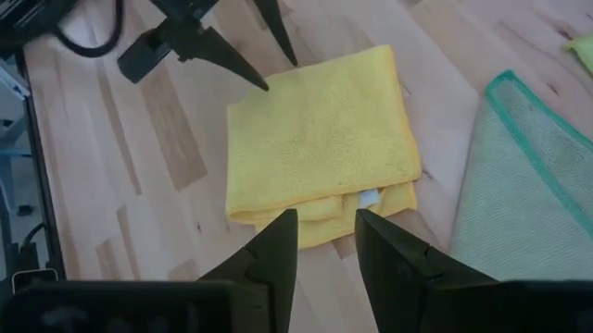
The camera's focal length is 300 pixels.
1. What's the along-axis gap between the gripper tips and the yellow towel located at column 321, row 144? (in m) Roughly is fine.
0.17 m from the fingertips.
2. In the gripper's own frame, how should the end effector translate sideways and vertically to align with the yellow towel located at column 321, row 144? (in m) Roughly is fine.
Go 0.01 m right and 0.02 m down.
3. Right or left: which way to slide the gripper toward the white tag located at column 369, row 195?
Pretty sure it's right.
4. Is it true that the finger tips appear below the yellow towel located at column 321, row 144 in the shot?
Yes.
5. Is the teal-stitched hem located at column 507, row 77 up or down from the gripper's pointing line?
Shift up.
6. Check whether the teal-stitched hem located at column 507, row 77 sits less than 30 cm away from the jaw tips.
yes
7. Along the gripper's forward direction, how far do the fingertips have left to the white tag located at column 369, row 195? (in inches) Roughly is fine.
About 6 in, forward only.
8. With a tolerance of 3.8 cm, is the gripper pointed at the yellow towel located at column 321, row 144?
yes
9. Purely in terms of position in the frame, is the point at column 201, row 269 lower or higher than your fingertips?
The point at column 201, row 269 is lower in the frame.
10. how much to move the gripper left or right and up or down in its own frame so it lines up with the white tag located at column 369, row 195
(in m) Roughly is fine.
The gripper should go 0.05 m right and 0.06 m down.
